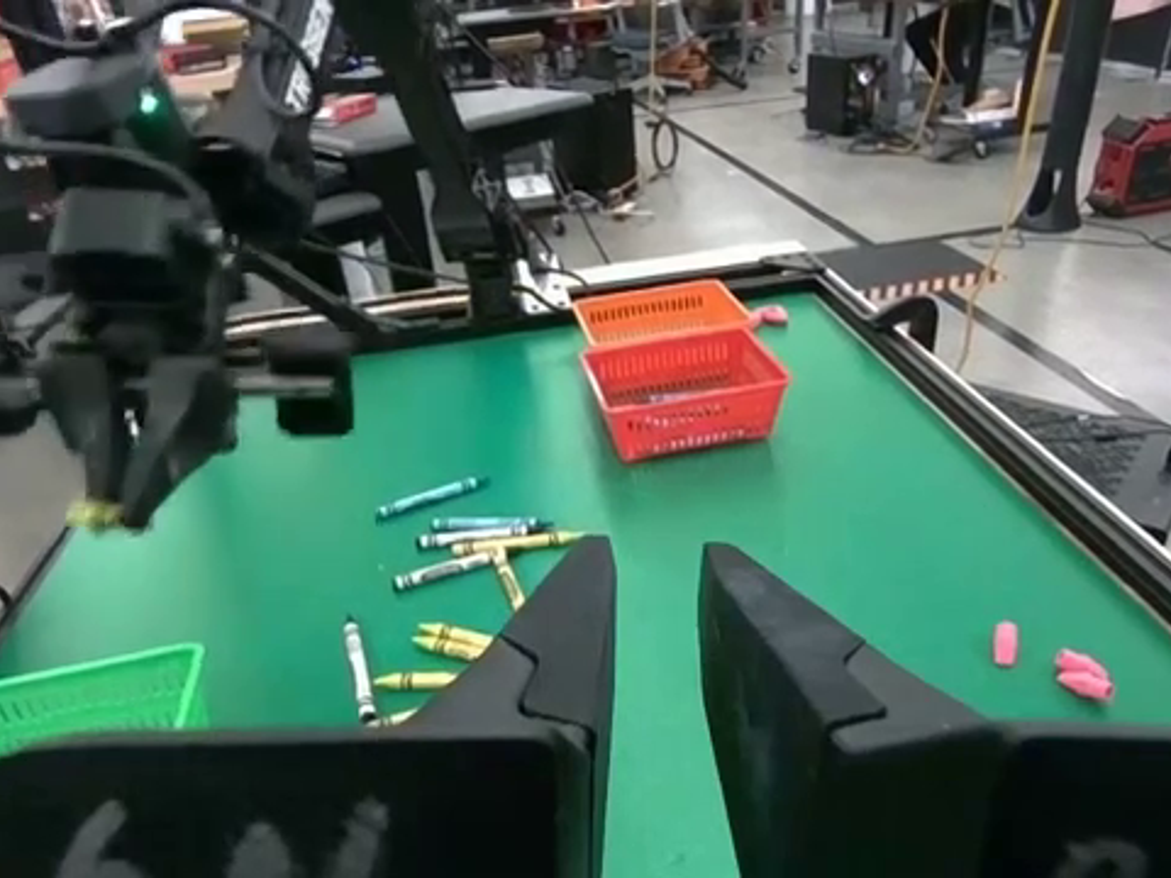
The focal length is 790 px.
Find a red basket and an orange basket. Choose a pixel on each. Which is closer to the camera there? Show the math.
Red basket: pixel (706, 406), depth ~ 62.4 cm
Orange basket: pixel (652, 313), depth ~ 82.1 cm
Compare the depths: 62.4 < 82.1
Answer: red basket
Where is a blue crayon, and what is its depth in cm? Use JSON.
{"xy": [462, 486], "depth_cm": 62.5}
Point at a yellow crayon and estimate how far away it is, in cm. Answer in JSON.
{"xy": [413, 681], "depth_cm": 45.8}
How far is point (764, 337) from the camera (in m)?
0.819
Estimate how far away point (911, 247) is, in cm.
296.1
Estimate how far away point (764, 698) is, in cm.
7.3
